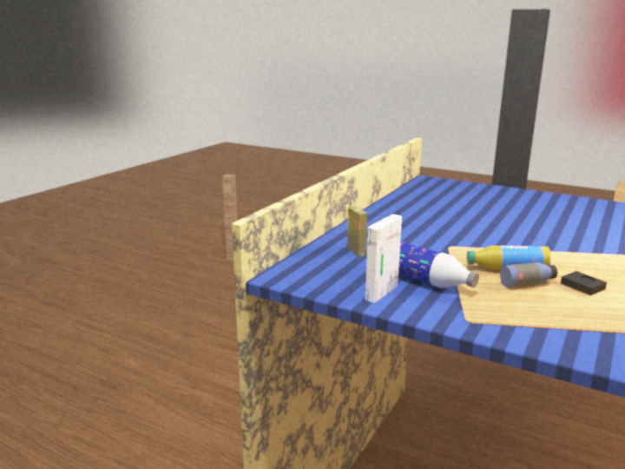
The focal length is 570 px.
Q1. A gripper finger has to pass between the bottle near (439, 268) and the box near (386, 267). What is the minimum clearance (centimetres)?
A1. 2

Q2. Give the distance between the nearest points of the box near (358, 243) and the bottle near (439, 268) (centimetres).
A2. 8

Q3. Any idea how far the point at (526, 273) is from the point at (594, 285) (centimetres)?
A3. 13

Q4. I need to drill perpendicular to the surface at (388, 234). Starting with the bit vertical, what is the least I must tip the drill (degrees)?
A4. 90

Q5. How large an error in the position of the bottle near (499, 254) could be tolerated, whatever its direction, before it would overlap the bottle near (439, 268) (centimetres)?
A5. 7

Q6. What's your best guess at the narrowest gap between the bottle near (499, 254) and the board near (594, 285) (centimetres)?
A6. 4

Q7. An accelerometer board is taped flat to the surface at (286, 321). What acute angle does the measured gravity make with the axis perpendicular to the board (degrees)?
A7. 90

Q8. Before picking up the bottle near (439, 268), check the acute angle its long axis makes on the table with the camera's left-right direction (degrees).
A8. 41

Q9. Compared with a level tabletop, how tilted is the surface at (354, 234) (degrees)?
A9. 90

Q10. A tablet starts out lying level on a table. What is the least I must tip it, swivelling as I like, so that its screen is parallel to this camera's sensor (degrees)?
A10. 70

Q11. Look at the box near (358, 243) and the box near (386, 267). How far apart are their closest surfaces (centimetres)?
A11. 15

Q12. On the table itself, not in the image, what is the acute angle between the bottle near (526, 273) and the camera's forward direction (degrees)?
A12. 77

